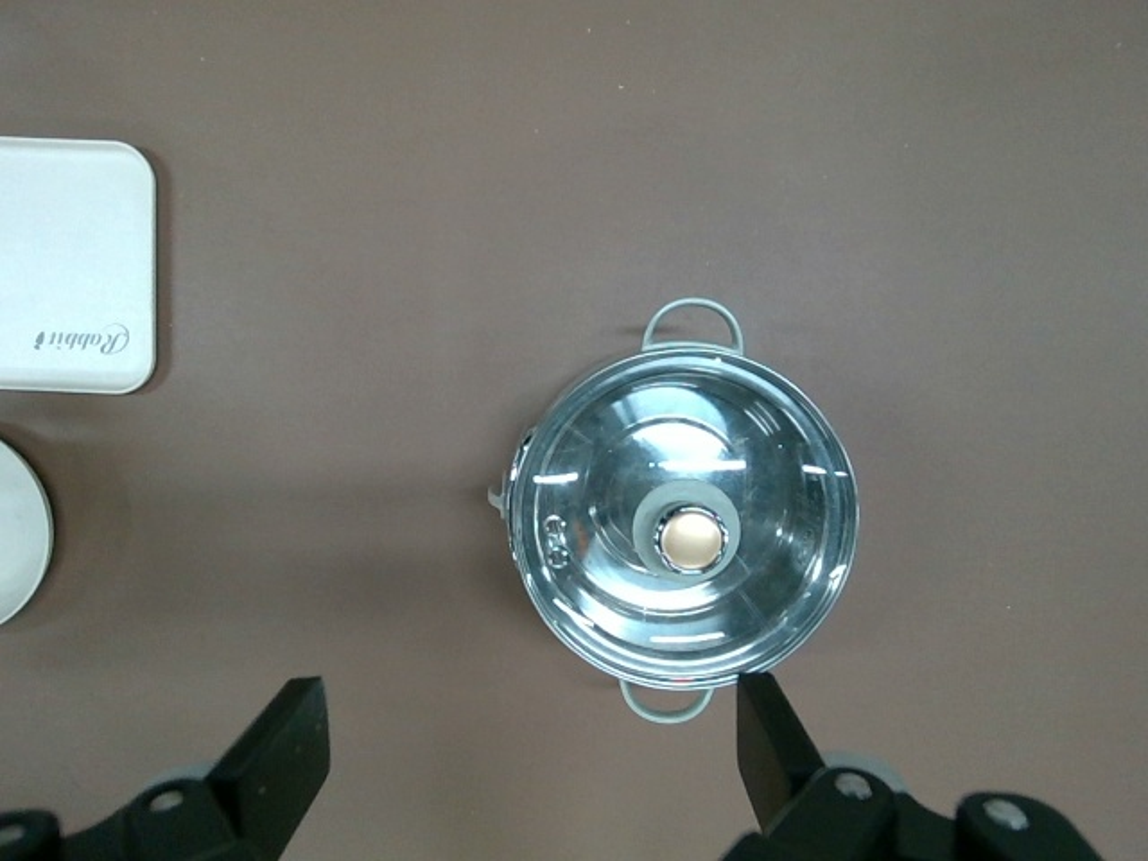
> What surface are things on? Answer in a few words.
A plain brown surface
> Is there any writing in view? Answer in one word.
Yes
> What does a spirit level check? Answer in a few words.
Whether a surface is level
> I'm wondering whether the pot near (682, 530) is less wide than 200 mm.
no
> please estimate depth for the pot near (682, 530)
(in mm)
I'd say 433 mm.
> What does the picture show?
A pot with a clear lid sits on a plain brown surface, with two white objects partly in view at the left and black gripper fingers at the bottom.
